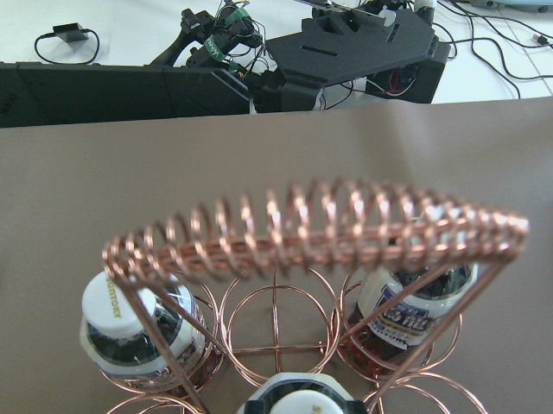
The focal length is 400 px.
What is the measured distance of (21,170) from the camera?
1.567 ft

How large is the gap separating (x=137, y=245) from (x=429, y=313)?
0.19m

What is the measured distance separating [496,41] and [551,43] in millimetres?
109

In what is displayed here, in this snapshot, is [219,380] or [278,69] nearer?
[219,380]

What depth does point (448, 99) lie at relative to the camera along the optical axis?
70.4 cm

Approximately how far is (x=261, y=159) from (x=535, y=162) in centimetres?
34.2

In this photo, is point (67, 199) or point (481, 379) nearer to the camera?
point (481, 379)

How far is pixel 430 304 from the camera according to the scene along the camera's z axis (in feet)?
0.73

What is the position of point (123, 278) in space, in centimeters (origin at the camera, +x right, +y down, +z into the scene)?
(-3.4, 1.5, 8.8)

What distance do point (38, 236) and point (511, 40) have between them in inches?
34.72

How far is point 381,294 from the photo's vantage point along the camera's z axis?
243 mm

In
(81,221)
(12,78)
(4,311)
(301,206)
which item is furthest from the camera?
(12,78)

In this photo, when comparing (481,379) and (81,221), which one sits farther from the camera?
(81,221)

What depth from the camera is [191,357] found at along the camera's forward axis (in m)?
0.24

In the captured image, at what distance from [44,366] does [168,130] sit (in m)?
0.29

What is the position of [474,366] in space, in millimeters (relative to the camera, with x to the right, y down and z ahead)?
(185, 148, 375)

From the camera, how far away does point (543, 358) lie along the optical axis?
380 mm

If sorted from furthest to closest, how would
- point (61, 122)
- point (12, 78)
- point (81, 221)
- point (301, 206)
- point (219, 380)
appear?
point (61, 122)
point (12, 78)
point (81, 221)
point (219, 380)
point (301, 206)

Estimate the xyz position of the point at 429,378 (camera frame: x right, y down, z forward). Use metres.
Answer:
(0.140, 0.156, 0.370)

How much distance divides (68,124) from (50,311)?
0.809 ft

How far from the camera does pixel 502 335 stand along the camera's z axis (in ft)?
1.28

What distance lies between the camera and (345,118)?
0.53 metres

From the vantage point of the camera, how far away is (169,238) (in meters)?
0.09
